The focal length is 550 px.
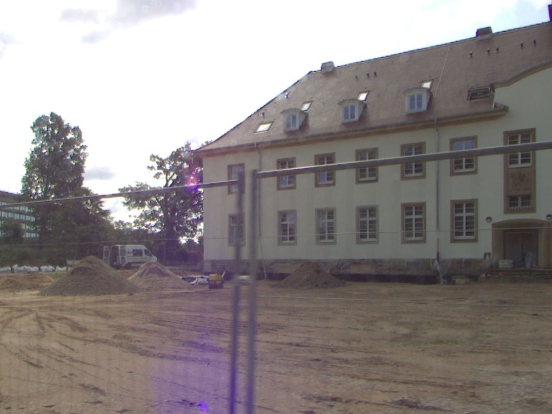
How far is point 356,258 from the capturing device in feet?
126

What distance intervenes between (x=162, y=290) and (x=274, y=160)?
1584 centimetres

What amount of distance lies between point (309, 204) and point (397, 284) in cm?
960

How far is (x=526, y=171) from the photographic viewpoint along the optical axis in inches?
1362

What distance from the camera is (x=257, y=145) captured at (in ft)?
137

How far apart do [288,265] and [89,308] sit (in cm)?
2287

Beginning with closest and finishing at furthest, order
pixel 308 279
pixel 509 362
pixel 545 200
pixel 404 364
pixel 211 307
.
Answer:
pixel 404 364 < pixel 509 362 < pixel 211 307 < pixel 308 279 < pixel 545 200

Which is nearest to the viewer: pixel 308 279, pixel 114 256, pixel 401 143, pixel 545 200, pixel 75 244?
pixel 308 279

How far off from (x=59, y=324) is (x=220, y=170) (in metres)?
29.8

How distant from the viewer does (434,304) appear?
21799mm

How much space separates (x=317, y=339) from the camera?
41.4 ft

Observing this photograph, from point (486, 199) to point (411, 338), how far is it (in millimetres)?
24618

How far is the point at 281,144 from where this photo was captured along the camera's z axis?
135 feet

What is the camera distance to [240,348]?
11373 millimetres

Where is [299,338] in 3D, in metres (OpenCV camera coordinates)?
(0.54, 2.93, 12.68)

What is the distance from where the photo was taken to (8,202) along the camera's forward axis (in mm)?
3774

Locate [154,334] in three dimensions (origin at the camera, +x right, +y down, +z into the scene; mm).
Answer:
(-3068, 3090, 13383)

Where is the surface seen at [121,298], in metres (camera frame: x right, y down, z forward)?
(-7.00, 3.96, 23.82)

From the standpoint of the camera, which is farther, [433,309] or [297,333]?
[433,309]

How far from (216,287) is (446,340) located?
63.5 feet

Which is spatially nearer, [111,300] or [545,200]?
[111,300]

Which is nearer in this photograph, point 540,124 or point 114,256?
point 540,124

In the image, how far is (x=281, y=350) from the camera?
11.0 m
